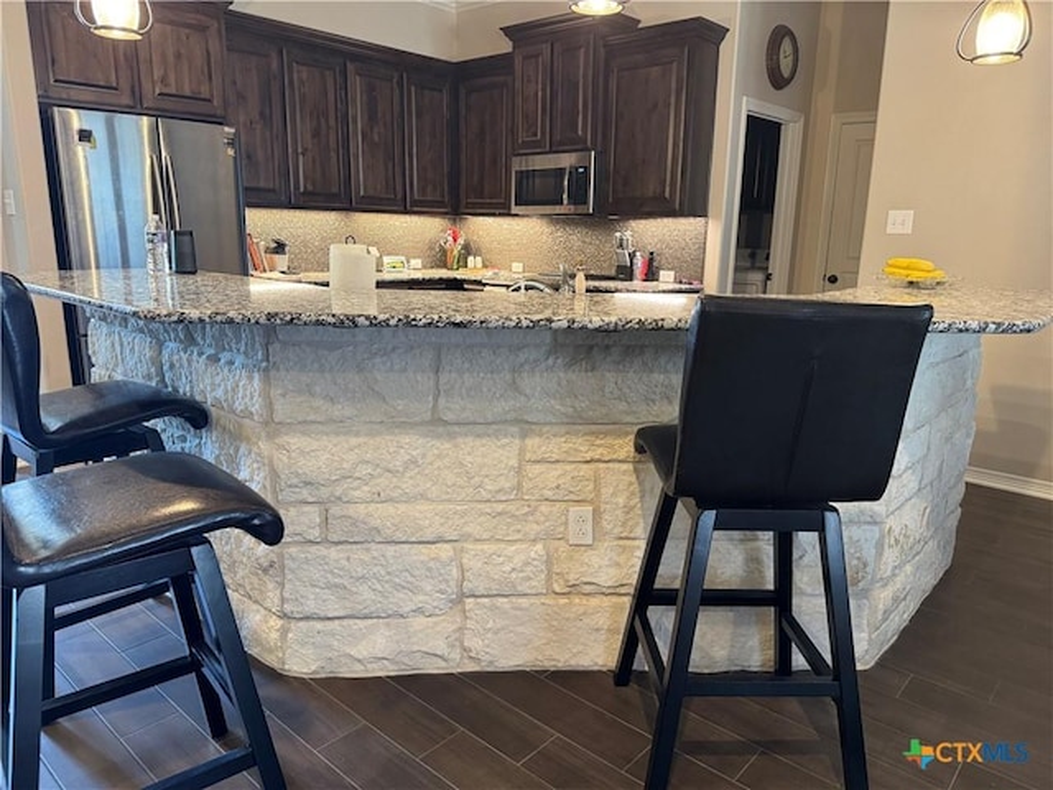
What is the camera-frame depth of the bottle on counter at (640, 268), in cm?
477.3
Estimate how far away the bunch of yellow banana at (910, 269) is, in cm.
258.0
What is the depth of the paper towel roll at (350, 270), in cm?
217.6
